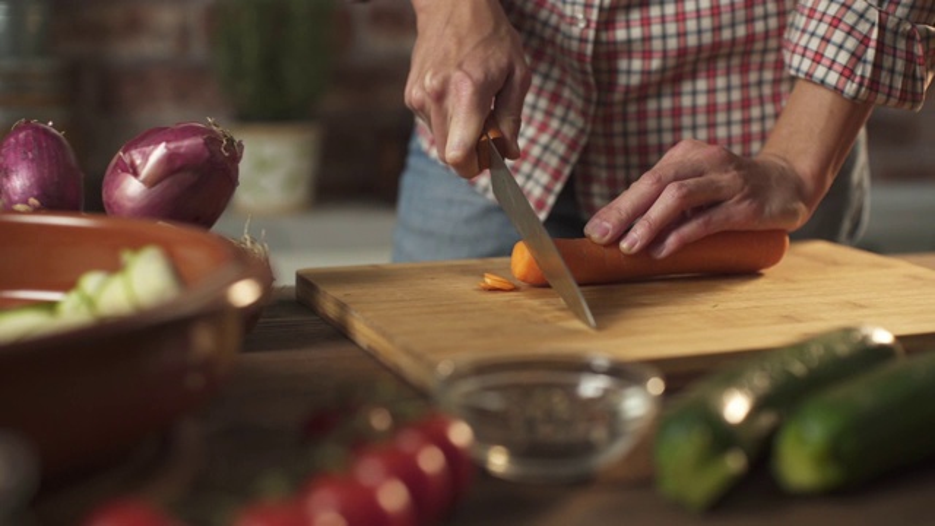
**depth of the kitchen knife at <529, 222>**
4.6 ft.

**closer one? the small glass bowl at <550, 412> / the carrot at <645, 265>**
The small glass bowl.

**Give me the depth of the red onion at <174, 174>.**
4.3 ft.

**For my depth test, please say which of the cucumber at <750, 411> and the point at <24, 168> is the farther object.**
The point at <24, 168>.

**Say the depth of the point at <650, 218>.**
4.8 ft.

**Tell me: the point at <723, 62> or the point at <243, 389>, which is nearer the camera?**
The point at <243, 389>.

**how far apart the carrot at <645, 265> and the point at <723, 62>**
1.0 ft.

